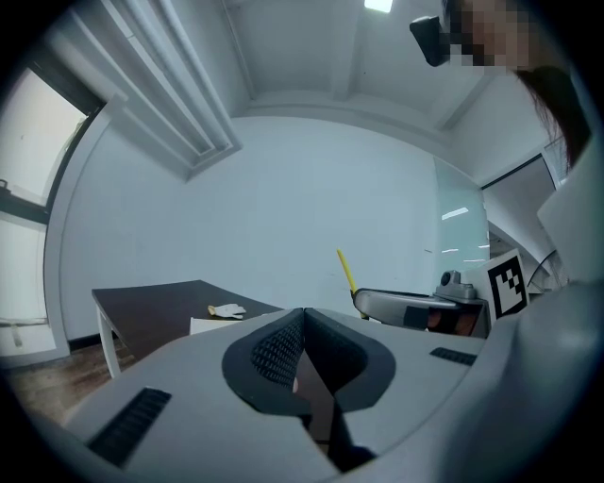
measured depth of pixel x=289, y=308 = 104.4 cm
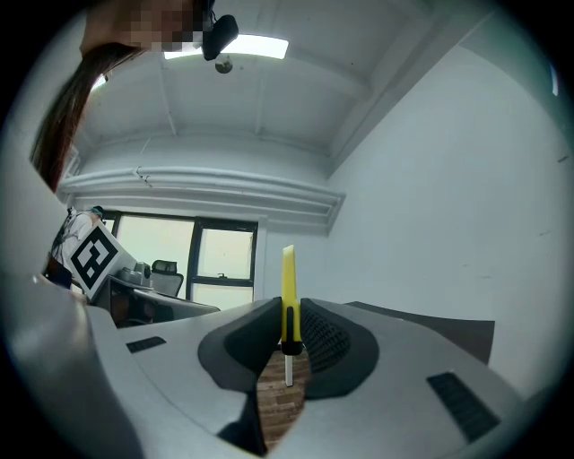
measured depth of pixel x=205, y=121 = 186.6 cm
